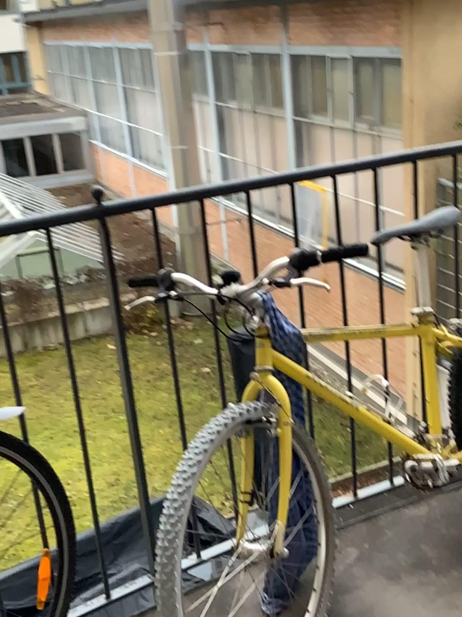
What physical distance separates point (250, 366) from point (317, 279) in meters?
0.28

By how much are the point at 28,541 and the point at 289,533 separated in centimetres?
63

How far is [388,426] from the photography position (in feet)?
6.87

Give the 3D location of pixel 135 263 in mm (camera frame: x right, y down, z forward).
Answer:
(-223, -104, 1970)

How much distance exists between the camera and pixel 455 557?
2.16m

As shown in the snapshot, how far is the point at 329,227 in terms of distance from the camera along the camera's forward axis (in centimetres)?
226

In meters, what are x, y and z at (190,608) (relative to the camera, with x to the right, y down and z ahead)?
(-0.09, 0.69, 1.95)

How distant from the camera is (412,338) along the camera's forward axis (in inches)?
85.9

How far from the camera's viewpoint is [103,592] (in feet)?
6.69

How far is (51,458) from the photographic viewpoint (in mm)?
1968

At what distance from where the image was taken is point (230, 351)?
2014 millimetres

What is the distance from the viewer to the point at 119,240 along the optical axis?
6.39ft

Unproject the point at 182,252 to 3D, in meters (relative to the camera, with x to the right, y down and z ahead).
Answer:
(-0.11, -0.14, 2.01)

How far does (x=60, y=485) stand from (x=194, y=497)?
48 cm

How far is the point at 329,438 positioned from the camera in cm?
213
